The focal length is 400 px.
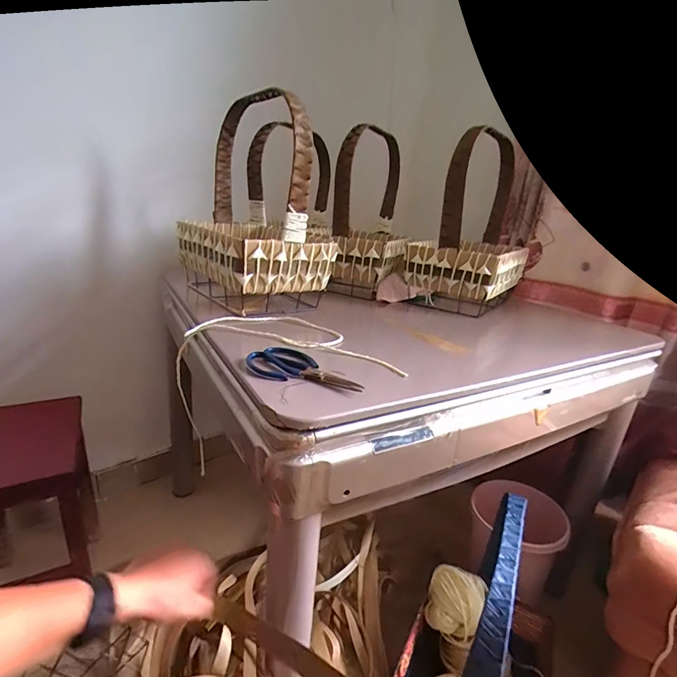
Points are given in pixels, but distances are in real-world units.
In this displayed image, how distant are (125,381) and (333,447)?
1267 millimetres

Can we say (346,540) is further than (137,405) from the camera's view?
No

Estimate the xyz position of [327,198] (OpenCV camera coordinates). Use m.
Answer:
(-0.037, -0.490, 1.379)

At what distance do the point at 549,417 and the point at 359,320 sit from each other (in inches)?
19.58

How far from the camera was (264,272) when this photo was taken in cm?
74.9

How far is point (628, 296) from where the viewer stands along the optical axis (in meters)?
1.24

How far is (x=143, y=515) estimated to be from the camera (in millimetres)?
1357

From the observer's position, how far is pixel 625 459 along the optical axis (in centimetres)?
126.1

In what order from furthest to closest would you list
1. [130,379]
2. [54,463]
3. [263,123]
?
[130,379], [263,123], [54,463]

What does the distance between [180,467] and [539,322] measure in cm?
131.6

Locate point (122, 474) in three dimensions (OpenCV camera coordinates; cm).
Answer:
(-74.7, 47.0, 136.7)

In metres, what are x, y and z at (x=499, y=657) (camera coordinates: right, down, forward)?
(0.223, 0.444, 0.550)

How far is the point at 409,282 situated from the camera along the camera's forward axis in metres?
1.01

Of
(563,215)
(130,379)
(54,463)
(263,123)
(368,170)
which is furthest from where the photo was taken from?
(130,379)

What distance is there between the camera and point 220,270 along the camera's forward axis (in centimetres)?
78.6

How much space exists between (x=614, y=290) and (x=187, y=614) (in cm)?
136.9

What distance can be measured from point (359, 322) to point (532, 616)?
78.7 cm

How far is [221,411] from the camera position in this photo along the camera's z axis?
1.55 meters

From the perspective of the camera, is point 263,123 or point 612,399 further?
point 263,123

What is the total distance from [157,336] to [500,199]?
120.1 cm

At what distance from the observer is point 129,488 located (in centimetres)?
138.0

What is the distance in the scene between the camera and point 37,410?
37.80 inches
